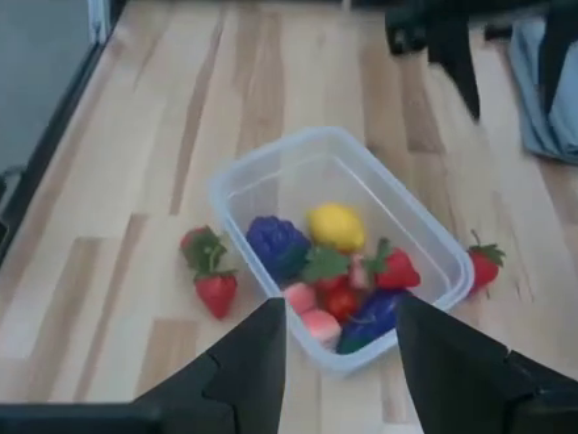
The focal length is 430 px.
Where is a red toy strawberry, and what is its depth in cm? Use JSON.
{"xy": [486, 254], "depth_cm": 34.1}
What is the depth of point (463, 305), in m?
0.35
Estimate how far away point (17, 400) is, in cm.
30.4
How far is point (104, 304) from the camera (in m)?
0.35
